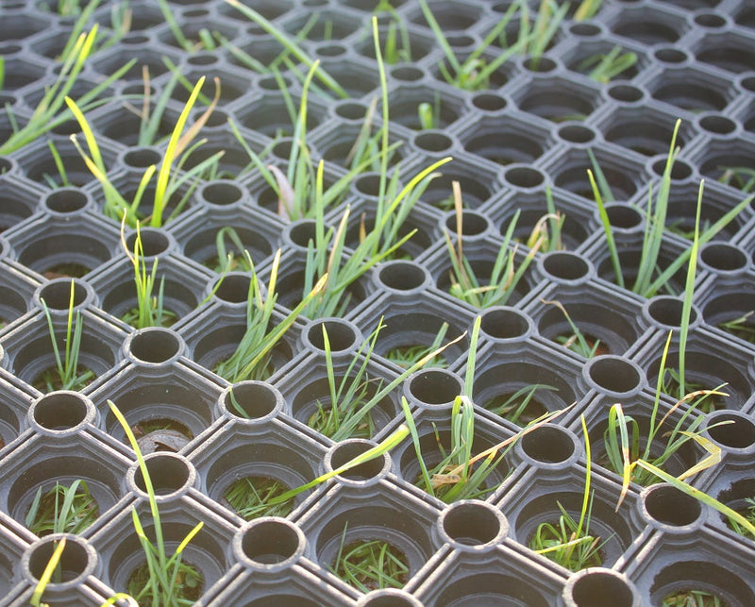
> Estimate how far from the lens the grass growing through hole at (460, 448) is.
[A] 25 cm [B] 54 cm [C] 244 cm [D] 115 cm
[B] 54 cm
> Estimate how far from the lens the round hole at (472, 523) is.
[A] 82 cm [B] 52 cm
[B] 52 cm
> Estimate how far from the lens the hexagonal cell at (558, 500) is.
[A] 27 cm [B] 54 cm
[B] 54 cm
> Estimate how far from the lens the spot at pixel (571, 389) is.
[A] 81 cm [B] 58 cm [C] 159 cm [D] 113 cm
[B] 58 cm
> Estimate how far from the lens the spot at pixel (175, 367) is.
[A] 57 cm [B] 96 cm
[A] 57 cm
